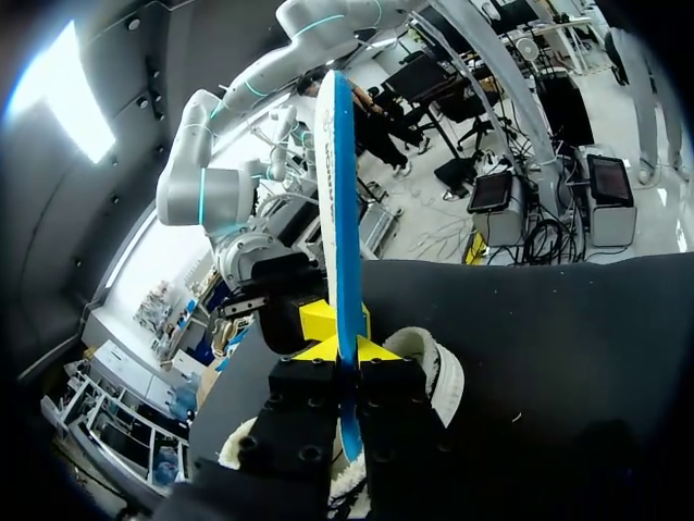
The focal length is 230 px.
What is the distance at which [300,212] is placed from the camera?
1.282m

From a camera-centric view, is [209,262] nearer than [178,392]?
No

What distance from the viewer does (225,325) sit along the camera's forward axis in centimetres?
110.1

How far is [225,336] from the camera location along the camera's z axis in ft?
3.591

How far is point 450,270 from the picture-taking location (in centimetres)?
24.3

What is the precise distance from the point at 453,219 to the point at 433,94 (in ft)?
2.902

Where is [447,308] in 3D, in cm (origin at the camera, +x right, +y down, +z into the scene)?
(10.2, 4.9, 21.5)

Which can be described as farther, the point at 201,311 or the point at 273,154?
the point at 201,311

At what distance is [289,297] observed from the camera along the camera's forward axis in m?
0.176

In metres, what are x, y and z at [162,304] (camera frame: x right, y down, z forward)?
(-3.858, 0.941, 3.611)

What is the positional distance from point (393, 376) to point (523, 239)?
3.407ft

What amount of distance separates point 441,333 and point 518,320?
0.077m

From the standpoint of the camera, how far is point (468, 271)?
0.224m

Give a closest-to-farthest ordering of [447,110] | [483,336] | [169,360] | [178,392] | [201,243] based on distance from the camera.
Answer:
[483,336] → [447,110] → [178,392] → [169,360] → [201,243]

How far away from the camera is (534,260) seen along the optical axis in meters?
0.722

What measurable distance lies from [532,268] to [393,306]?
16.7 centimetres

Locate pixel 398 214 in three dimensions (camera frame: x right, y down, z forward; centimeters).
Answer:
(46.8, -41.4, 202.2)

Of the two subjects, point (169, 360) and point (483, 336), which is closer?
point (483, 336)

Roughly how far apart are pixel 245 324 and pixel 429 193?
5.913 feet

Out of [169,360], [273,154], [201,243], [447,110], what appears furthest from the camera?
[201,243]

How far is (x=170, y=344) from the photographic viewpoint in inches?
128.84

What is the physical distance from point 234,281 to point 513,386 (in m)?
0.312

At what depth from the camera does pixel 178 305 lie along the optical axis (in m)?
3.806
